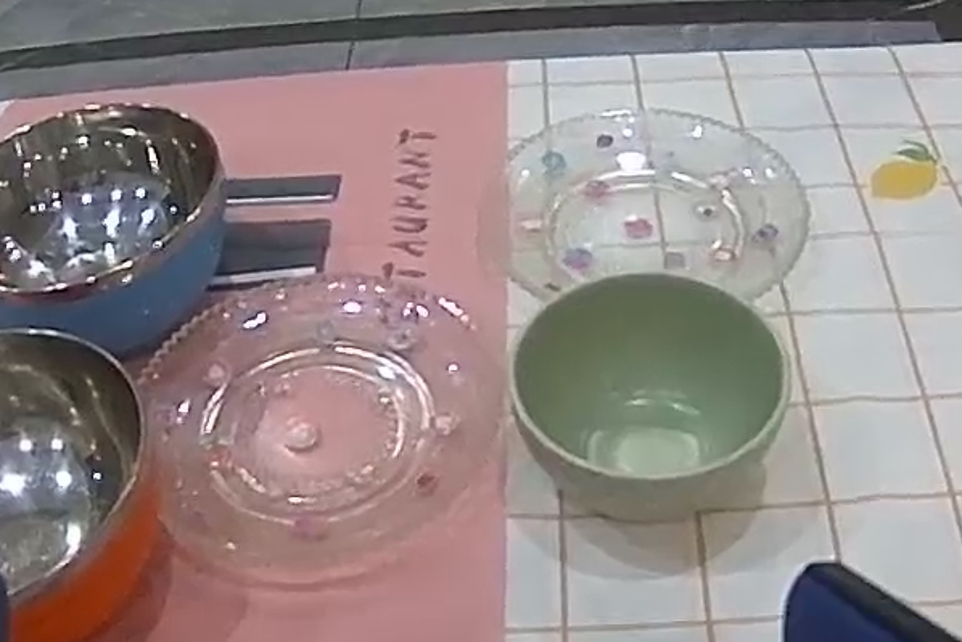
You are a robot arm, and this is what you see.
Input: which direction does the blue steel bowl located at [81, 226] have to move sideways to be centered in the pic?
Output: right
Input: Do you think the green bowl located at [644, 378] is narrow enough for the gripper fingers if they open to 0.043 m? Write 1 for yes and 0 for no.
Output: 0
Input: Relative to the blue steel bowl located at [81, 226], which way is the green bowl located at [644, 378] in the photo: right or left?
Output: right
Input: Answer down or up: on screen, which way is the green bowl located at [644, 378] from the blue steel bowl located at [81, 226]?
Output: down
